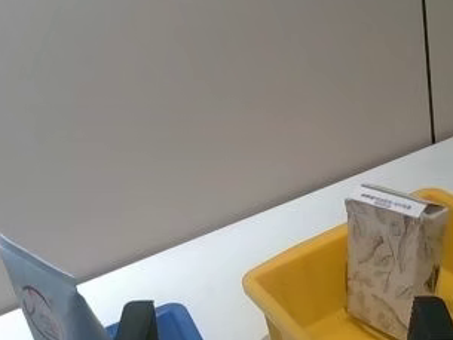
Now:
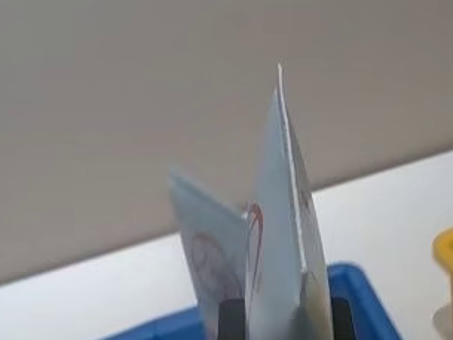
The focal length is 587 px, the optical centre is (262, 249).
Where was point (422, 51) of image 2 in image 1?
[240, 122]
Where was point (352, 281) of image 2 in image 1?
[177, 316]
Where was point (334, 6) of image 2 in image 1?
[159, 90]
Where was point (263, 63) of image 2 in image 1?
[101, 140]
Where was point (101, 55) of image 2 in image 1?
out of view
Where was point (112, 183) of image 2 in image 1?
out of view
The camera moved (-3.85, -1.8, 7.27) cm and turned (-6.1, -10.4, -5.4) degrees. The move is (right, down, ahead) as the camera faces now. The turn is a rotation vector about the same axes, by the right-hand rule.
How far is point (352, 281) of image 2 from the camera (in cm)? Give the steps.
Same point in image 1: (177, 316)
Lens distortion: small
With the camera's turn undone = (177, 316) rotated by (6.1, 10.4, 5.4) degrees = (281, 250)
Shift in x = 281 - 352 = -71 px
Pixels from centre = 281 - 262 = 19 px
Depth = (focal length * move right - pixels from centre * move ahead) / shift = (587 * (-3.85) - 19 * 7.27) / (-71) = (-2259.95 - 138.13) / (-71) = -2398.08 / (-71) = 33.8 cm
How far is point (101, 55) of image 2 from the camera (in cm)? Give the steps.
Same point in image 1: out of view, so can't triangulate
Depth: about 42.0 cm
